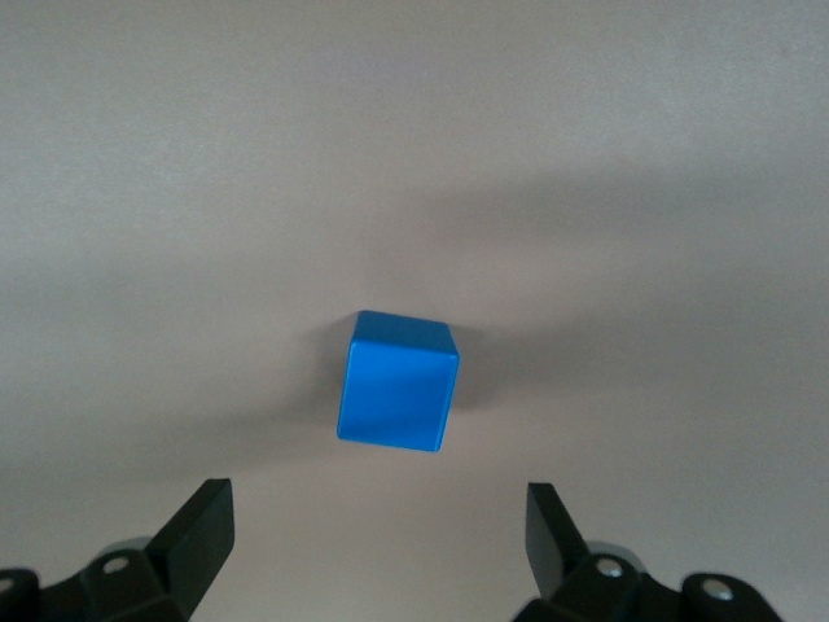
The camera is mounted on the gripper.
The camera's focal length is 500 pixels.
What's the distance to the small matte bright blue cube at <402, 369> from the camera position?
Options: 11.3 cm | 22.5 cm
22.5 cm
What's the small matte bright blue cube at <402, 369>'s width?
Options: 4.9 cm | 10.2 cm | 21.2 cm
4.9 cm
